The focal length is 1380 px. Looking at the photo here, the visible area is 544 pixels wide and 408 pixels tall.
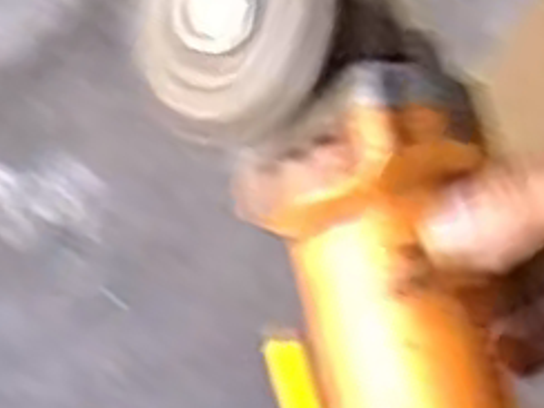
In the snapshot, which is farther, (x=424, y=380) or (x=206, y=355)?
(x=206, y=355)

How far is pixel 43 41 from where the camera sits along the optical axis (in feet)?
3.50

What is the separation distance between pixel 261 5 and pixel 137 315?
51.8cm

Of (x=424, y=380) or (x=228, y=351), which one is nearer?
(x=424, y=380)

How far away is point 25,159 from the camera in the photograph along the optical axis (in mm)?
984

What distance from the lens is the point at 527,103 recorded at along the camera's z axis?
99.5 centimetres

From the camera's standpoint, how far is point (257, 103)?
427 mm

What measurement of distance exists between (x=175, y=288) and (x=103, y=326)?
5.2cm

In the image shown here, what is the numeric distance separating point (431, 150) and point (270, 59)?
5.7 centimetres

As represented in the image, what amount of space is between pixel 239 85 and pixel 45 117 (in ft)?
1.93

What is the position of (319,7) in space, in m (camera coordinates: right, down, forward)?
(0.015, -0.060, 0.419)

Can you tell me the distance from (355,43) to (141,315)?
1.654 ft

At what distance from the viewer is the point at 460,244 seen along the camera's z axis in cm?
39.0

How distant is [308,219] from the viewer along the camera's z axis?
432 millimetres

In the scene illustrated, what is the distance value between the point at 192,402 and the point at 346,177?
1.632 ft

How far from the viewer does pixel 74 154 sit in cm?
97.8

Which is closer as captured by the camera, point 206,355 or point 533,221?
point 533,221

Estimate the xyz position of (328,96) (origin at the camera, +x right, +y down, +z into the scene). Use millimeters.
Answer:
(18, -33, 425)

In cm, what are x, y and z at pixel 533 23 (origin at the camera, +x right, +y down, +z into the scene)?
(19.5, -13.5, 101.2)

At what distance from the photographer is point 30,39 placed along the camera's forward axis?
106.6 centimetres

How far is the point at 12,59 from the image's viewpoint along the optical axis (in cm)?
105.7
